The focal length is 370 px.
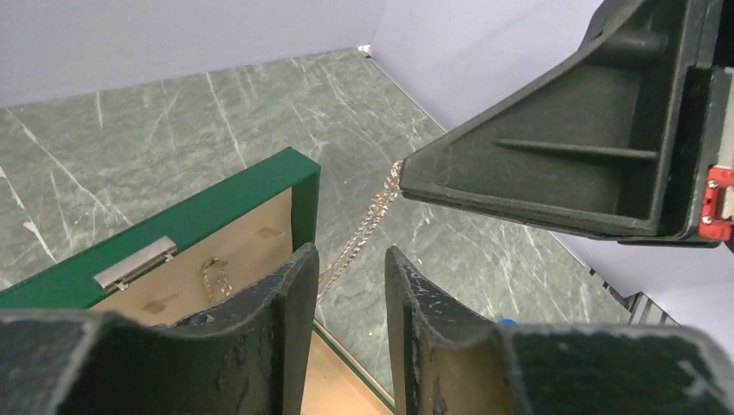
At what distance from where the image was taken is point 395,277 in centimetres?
10.9

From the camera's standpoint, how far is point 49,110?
43.8 cm

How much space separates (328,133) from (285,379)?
1.736ft

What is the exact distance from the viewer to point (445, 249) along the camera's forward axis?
1.754 feet

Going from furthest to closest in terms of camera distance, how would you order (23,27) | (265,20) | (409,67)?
(409,67) > (265,20) > (23,27)

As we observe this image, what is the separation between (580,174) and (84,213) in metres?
0.447

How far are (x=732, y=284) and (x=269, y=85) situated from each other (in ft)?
2.510

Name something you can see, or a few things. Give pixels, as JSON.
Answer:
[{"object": "thin shiny chain", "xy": [367, 223]}]

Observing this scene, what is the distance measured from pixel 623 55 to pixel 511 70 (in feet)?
1.867

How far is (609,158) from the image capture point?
0.394ft

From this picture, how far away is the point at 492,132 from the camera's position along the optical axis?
132 mm

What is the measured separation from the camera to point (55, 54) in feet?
1.374

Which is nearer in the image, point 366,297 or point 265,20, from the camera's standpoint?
point 366,297

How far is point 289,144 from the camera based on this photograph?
544 millimetres

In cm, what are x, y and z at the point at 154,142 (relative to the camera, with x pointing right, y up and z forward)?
(-26.5, 8.5, 46.4)

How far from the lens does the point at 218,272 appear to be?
23.5cm

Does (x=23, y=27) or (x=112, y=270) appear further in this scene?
(x=23, y=27)

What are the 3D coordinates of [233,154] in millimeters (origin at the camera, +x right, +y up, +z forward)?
(-177, 74, 497)
